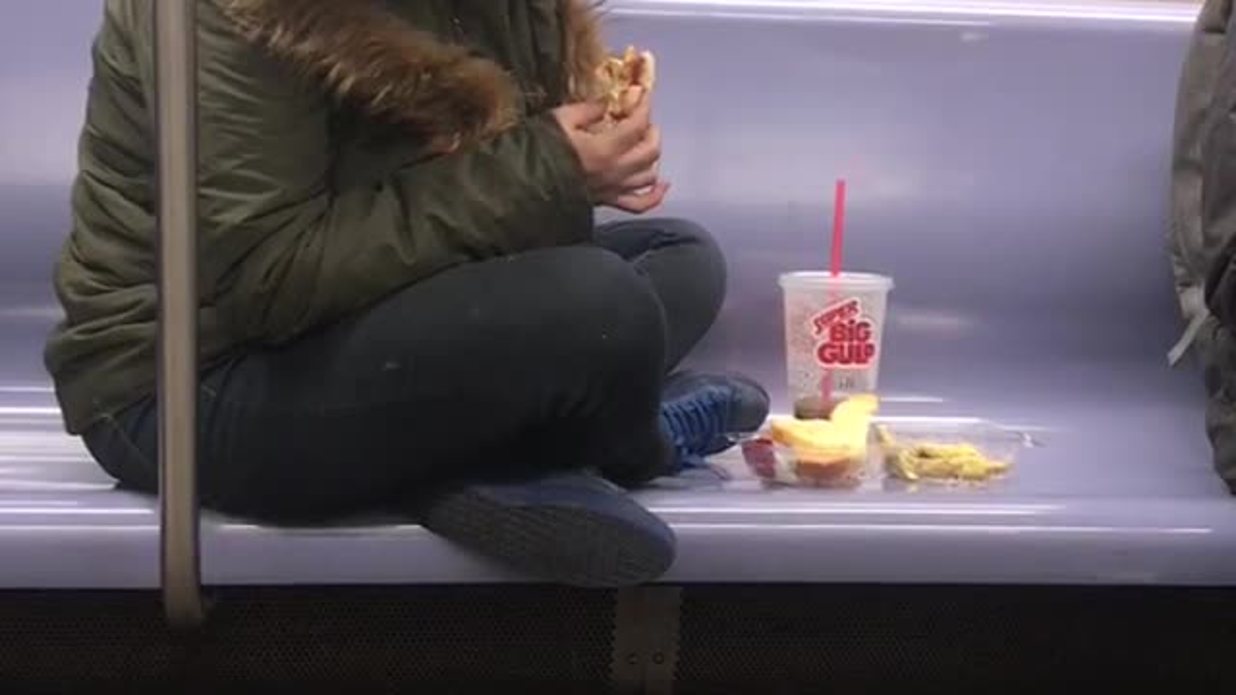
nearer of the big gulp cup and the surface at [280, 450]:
The surface at [280, 450]
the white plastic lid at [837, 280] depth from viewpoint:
2.96 meters
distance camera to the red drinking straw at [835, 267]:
3.07 meters
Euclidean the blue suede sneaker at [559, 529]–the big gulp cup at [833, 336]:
0.66 meters
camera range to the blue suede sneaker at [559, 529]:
2.38 meters
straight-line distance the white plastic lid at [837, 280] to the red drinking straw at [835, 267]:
0.11 meters
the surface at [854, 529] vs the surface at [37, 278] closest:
The surface at [854, 529]
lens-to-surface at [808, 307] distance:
2.95 meters
